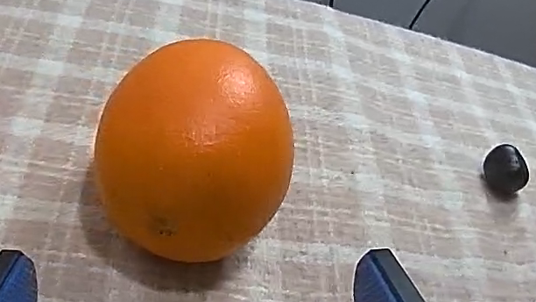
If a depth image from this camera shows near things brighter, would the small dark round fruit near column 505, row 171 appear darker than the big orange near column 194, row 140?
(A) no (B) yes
(B) yes
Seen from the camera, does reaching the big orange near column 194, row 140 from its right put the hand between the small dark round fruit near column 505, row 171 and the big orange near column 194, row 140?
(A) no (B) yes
(B) yes
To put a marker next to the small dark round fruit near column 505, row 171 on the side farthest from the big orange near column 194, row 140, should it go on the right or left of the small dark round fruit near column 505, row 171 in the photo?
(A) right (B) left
(A) right
